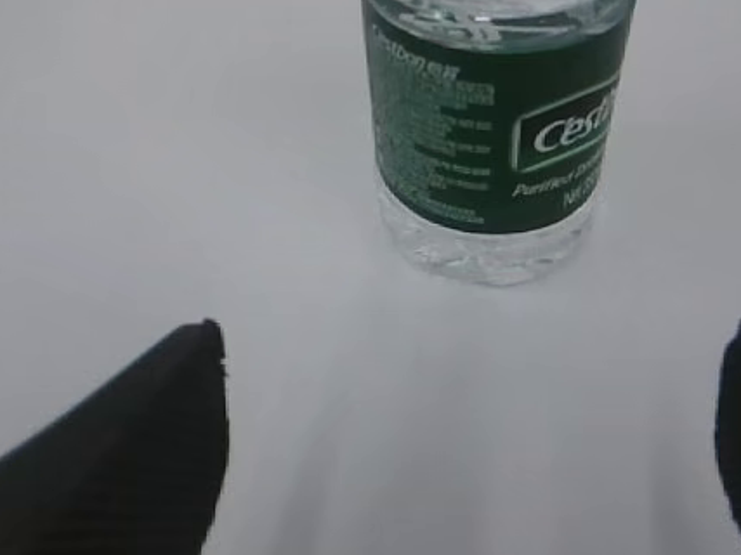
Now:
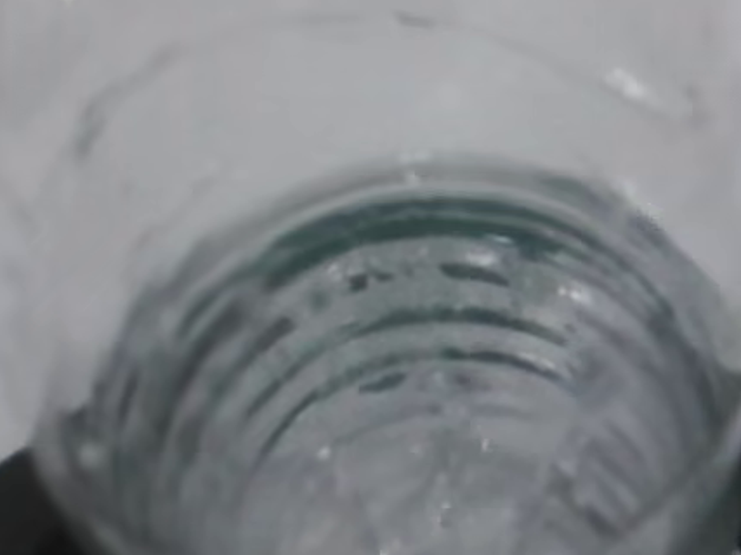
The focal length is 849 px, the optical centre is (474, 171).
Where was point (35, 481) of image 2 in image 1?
on the gripper
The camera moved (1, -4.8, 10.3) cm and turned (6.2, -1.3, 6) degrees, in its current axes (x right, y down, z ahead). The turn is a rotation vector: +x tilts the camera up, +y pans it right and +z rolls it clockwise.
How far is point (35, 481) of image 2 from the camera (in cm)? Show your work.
Match in image 1: it moves with the camera, so can't triangulate
Depth by eye ~ 7.9 cm
